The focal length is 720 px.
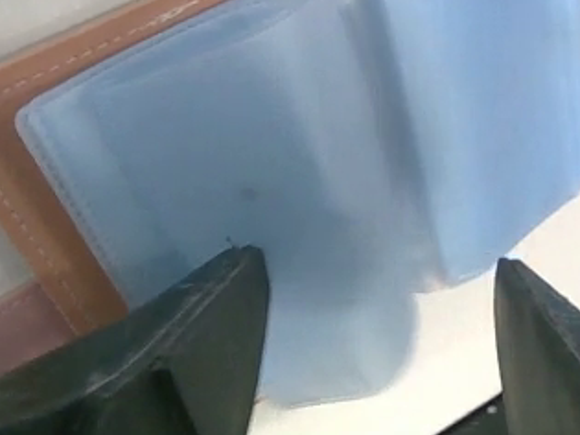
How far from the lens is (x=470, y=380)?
0.24 m

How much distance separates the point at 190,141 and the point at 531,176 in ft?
0.33

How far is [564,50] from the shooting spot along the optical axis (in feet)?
0.60

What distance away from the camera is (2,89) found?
131 millimetres

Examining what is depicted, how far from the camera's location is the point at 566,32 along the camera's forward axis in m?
0.18

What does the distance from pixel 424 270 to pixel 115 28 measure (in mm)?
104

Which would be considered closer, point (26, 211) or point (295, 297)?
point (26, 211)

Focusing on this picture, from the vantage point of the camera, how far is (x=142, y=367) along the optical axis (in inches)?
3.59

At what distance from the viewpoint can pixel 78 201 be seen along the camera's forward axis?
0.479 ft

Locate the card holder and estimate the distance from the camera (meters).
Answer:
(358, 70), 0.157 meters

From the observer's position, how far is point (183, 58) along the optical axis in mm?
141

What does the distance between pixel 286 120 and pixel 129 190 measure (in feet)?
0.11

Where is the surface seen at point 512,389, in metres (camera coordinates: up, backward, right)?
(-0.031, -0.127, 0.040)

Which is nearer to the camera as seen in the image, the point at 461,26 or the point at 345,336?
the point at 461,26

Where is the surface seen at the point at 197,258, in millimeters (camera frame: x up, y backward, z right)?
(-9, -161, -19)

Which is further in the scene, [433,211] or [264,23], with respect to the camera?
[433,211]

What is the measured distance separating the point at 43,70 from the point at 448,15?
8.7 cm

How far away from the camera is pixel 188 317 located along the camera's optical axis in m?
0.11
